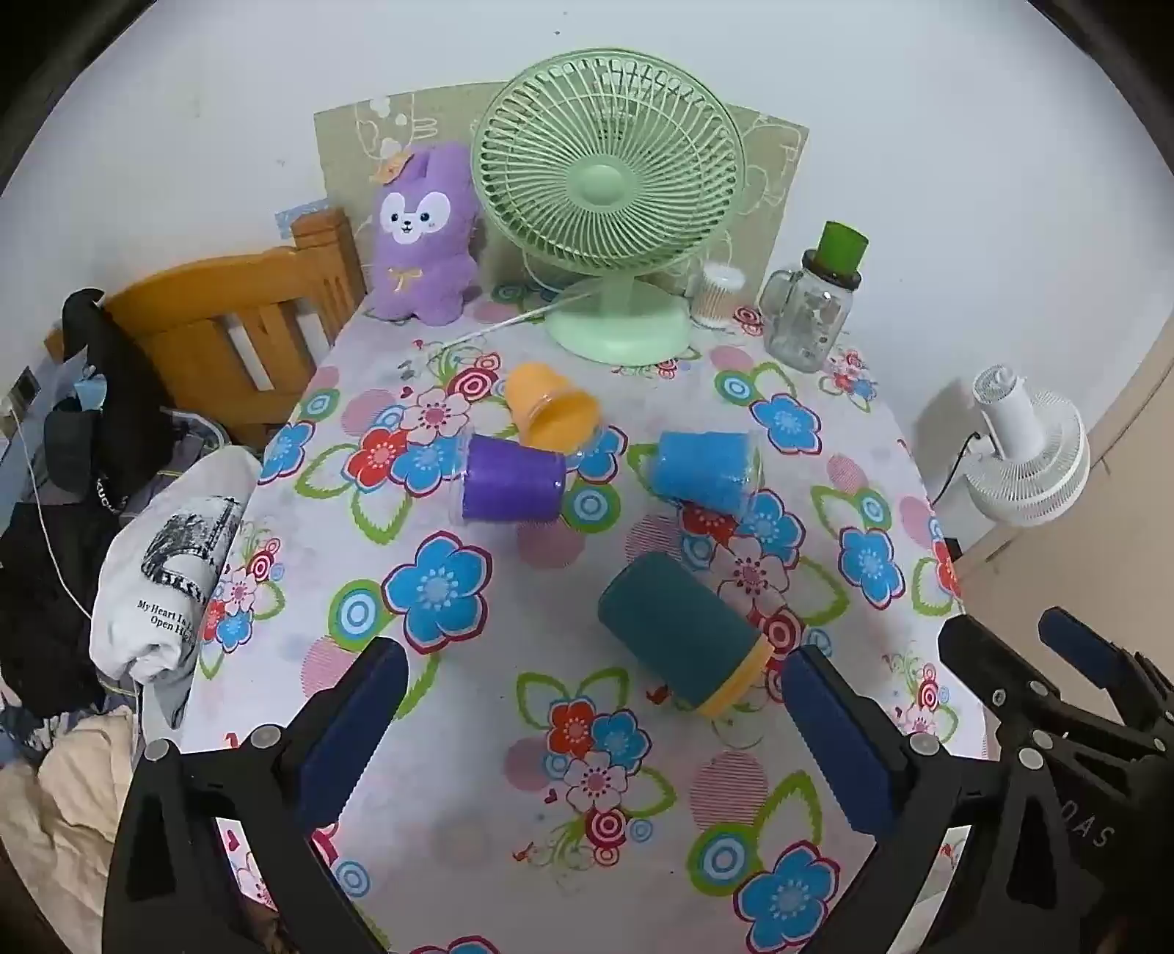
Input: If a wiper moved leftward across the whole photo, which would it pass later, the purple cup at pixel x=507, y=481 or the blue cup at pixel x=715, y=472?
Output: the purple cup
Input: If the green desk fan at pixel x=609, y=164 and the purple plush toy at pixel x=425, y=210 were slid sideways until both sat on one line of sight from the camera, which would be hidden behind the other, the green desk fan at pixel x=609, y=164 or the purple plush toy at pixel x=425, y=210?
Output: the purple plush toy
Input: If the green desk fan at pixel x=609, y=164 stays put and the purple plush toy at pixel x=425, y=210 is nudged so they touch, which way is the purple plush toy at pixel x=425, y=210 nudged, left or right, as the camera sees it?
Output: right
